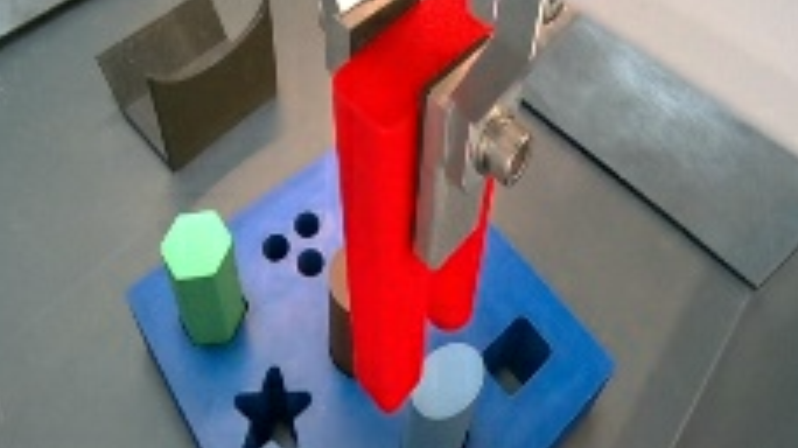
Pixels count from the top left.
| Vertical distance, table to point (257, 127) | 0 cm |
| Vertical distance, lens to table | 35 cm |
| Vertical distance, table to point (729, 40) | 31 cm |
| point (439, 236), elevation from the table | 25 cm |
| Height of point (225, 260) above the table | 10 cm |
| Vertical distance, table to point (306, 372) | 5 cm |
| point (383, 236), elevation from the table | 24 cm |
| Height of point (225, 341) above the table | 5 cm |
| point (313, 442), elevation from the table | 5 cm |
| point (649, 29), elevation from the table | 31 cm |
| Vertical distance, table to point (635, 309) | 0 cm |
